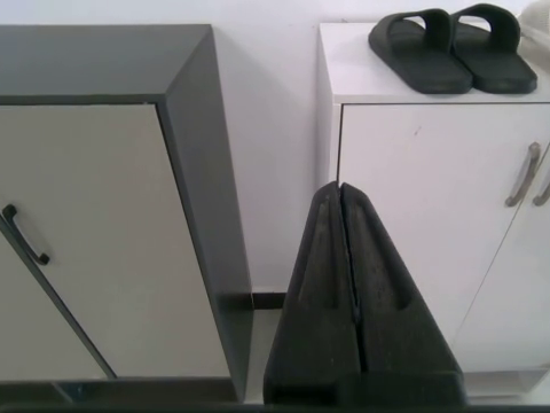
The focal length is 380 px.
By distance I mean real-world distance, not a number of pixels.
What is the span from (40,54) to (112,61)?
0.10 metres

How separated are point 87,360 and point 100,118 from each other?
0.49 m

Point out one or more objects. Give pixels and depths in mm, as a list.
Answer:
- cabinet [447, 207]: 417 mm

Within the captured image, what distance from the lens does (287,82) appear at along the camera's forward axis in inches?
23.21

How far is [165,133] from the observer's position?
373mm

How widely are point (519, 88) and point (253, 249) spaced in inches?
24.02

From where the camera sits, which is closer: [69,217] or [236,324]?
[69,217]

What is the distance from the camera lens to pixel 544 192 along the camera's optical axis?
1.292 ft

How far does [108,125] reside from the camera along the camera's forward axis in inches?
14.57

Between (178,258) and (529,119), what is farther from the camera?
(178,258)

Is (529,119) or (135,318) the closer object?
(529,119)

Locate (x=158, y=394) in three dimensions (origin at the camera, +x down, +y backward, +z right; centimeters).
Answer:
(38.9, -79.6, -24.0)

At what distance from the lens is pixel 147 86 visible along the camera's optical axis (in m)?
0.36

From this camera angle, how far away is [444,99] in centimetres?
33.4

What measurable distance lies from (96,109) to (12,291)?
34.9cm

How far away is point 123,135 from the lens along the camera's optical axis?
37.6cm

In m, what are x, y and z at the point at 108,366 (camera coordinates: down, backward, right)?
(0.284, -0.687, -0.293)

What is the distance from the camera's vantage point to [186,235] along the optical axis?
459 millimetres
